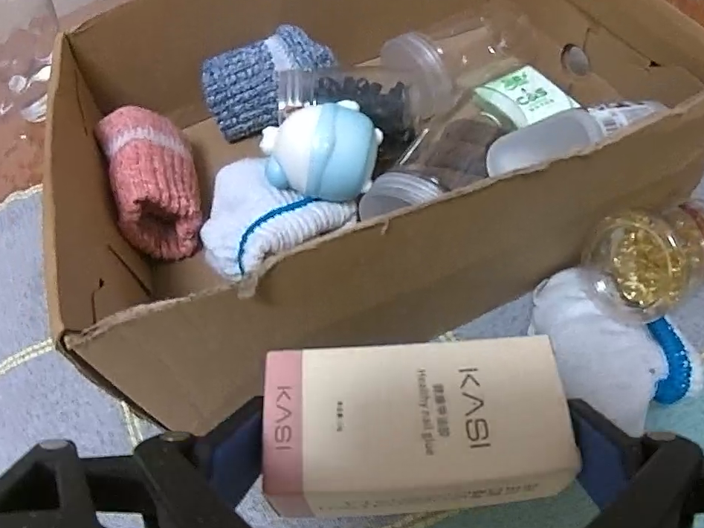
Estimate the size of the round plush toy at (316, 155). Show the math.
Physical span ~ 4.3 cm
Endpoints: (307, 195), (330, 103)
Span in the image = sqrt((330 - 307)**2 + (195 - 103)**2) = 95 px
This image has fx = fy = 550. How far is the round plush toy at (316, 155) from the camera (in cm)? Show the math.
Depth = focal length * physical span / span in the image = 550 * 4.3 / 95 = 24.9 cm
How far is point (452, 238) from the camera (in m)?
0.180
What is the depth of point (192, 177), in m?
0.279
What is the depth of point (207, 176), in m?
0.313
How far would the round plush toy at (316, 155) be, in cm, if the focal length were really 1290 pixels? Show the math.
Depth = focal length * physical span / span in the image = 1290 * 4.3 / 95 = 58.4 cm
